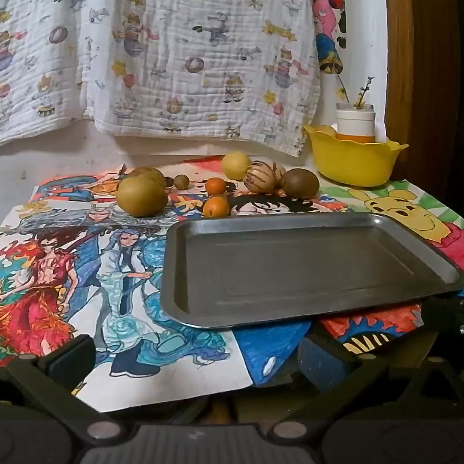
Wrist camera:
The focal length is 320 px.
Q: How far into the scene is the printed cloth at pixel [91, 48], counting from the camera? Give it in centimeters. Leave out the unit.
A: 43.5
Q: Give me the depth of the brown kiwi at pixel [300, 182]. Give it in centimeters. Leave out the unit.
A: 47.7
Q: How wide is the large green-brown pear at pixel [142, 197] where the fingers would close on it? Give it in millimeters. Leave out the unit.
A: 67
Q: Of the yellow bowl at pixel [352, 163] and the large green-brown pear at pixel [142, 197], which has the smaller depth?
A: large green-brown pear
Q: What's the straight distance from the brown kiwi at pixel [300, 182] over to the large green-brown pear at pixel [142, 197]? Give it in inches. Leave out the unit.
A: 9.8
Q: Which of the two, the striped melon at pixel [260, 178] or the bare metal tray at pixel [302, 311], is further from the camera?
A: striped melon
